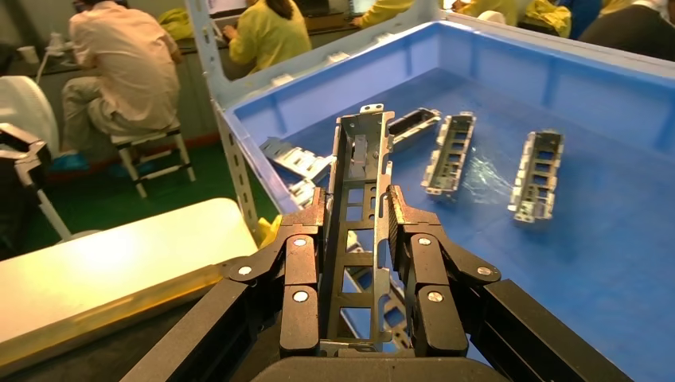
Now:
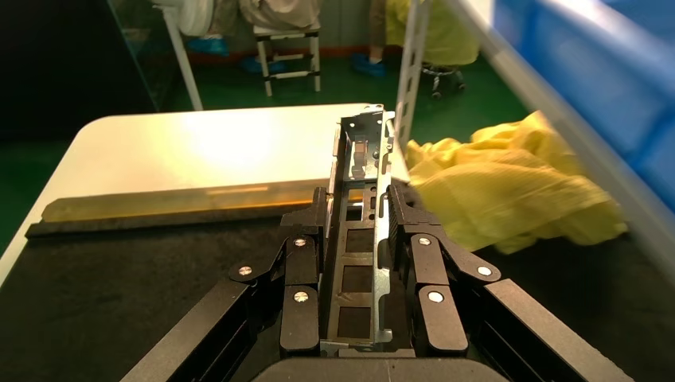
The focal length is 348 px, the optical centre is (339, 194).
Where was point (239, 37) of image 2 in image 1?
[98, 147]
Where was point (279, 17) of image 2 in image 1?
[136, 124]
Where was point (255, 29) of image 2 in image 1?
[113, 139]
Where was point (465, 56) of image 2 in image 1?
hidden
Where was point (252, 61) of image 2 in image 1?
[118, 167]
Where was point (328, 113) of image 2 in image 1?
[184, 215]
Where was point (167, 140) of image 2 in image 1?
[22, 282]
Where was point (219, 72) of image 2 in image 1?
[82, 185]
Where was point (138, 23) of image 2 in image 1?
out of view
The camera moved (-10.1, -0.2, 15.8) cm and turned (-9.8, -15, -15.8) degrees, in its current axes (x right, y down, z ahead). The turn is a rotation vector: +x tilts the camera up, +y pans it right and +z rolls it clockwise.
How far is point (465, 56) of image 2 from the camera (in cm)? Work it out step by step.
Match in image 1: hidden, so can't triangulate
Depth by eye ≈ 192.5 cm
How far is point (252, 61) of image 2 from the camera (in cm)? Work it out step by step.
Match in image 1: (118, 167)
Lens distortion: small
With the camera's turn undone = (118, 167) rotated by (9.8, 15, 15.8) degrees = (245, 69)
Parallax in y = 69 - 61 = 8 px, too small to triangulate
Depth by eye ≈ 237.7 cm
